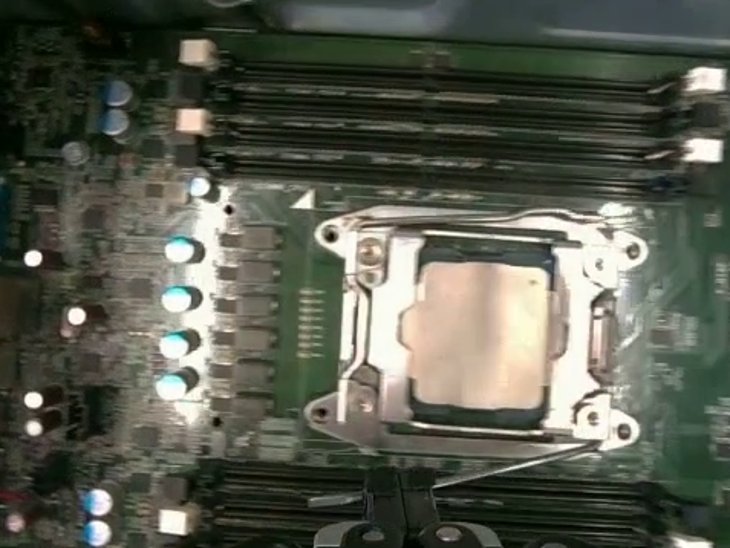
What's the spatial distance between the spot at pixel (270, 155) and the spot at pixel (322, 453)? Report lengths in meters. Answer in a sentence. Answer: Measured in 3D, the distance from the spot at pixel (270, 155) to the spot at pixel (322, 453) is 0.094 m.
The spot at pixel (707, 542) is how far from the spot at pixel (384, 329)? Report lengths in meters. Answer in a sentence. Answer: The spot at pixel (707, 542) lies at a distance from the spot at pixel (384, 329) of about 0.109 m.
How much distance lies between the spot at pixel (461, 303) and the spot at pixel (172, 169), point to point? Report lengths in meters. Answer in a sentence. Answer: A straight line from the spot at pixel (461, 303) to the spot at pixel (172, 169) would be 0.098 m long.
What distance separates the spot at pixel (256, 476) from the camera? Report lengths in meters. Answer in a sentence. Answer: The spot at pixel (256, 476) appears at a camera distance of 0.186 m.
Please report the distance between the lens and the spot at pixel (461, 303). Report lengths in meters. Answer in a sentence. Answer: The estimated depth of the spot at pixel (461, 303) from the camera is 0.182 m.
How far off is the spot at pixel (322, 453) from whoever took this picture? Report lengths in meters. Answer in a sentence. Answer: The camera sees the spot at pixel (322, 453) at a depth of 0.190 m.
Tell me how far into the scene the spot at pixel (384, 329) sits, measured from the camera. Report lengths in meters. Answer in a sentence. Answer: Along the camera's viewing axis, the spot at pixel (384, 329) is 0.184 m out.
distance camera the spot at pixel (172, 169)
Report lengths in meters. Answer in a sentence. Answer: From the viewpoint of this photo, the spot at pixel (172, 169) is 0.188 m away.
